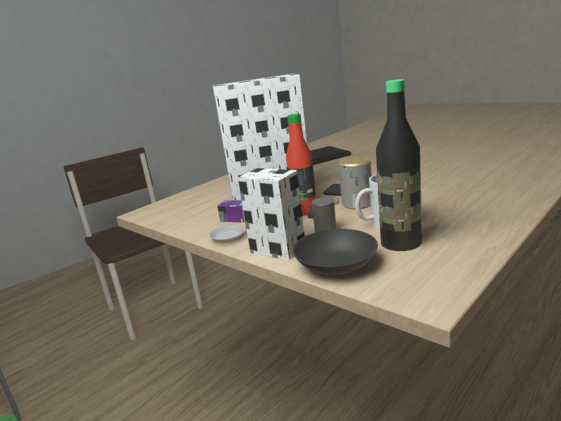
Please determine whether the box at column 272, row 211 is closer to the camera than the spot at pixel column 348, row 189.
yes
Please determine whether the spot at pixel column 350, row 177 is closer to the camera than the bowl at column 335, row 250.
no
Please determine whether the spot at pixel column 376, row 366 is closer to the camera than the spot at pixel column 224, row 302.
yes
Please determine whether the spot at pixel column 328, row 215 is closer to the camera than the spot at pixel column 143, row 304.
yes
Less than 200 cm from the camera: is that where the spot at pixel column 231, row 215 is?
yes
